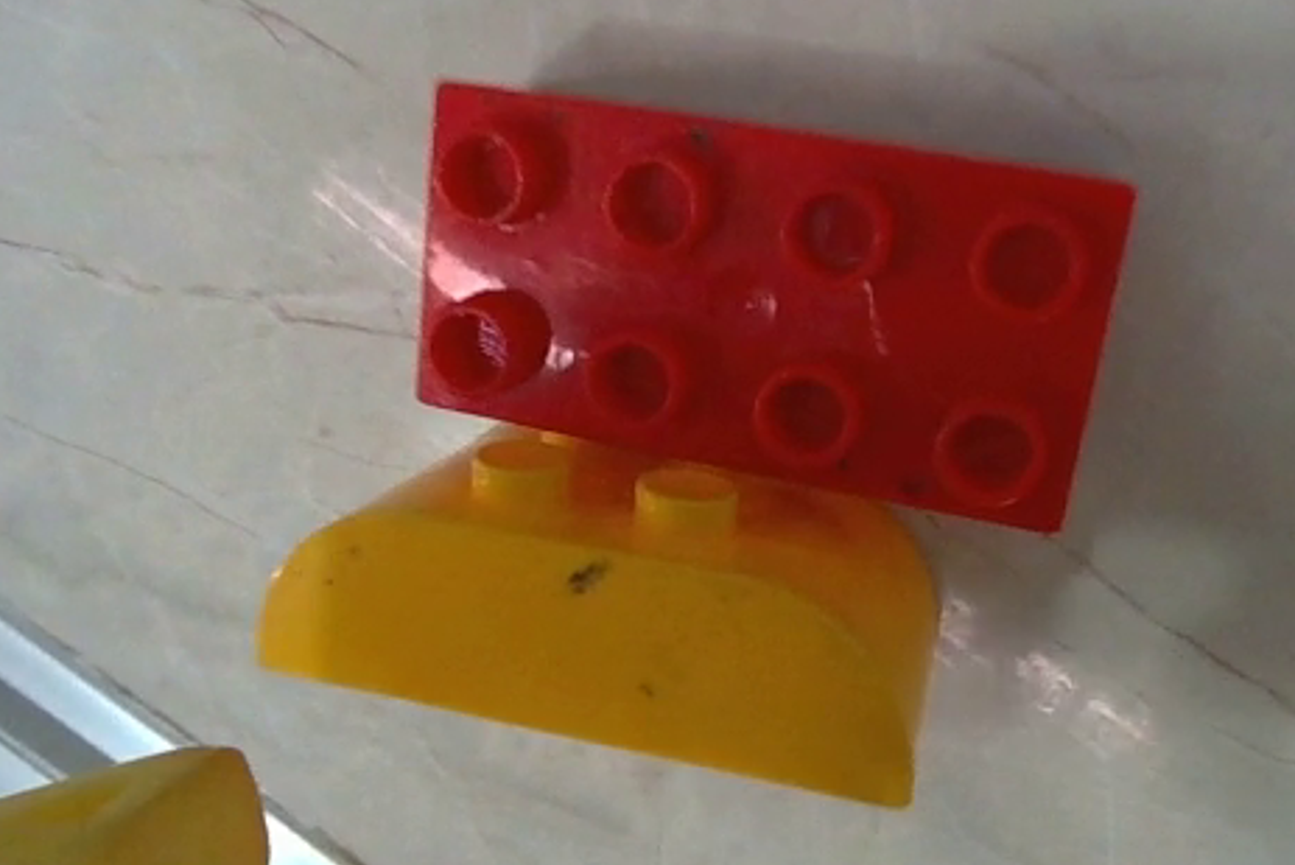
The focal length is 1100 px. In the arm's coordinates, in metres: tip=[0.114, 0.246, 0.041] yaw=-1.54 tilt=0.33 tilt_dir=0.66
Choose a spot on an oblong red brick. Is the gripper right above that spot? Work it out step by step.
Oblong red brick: pixel (776, 337)
Going straight down, the gripper lands at: (789, 792)
Gap right in the image ≈ -0.003 m
Gap up in the image ≈ 0.038 m
Image right, in the arm's axes = (cos(yaw), sin(yaw)) = (cos(-1.54), sin(-1.54)) = (0.031, -1.000)
Image up, in the arm's axes = (-sin(yaw), cos(yaw)) = (1.000, 0.031)
Move = gap right × image right + gap up × image up = -0.003 × (0.031, -1.000) + 0.038 × (1.000, 0.031) = (0.038, 0.004) m
Target = tip + move = (0.114, 0.246) + (0.038, 0.004) = (0.152, 0.250) m
Distance to move = √(0.038² + 0.004²) = 0.038 m
Lined up (within 0.02 m)? 0.038 ≥ 0.02, so no
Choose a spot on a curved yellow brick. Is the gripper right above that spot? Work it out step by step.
Curved yellow brick: pixel (613, 625)
Going straight down, the gripper lands at: (789, 792)
Gap right in the image ≈ -0.015 m
Gap up in the image ≈ 0.014 m
Image right, in the arm's axes = (cos(yaw), sin(yaw)) = (cos(-1.54), sin(-1.54)) = (0.031, -1.000)
Image up, in the arm's axes = (-sin(yaw), cos(yaw)) = (1.000, 0.031)
Move = gap right × image right + gap up × image up = -0.015 × (0.031, -1.000) + 0.014 × (1.000, 0.031) = (0.014, 0.015) m
Target = tip + move = (0.114, 0.246) + (0.014, 0.015) = (0.128, 0.261) m
Distance to move = √(0.014² + 0.015²) = 0.021 m
Lined up (within 0.02 m)? 0.021 ≥ 0.02, so no
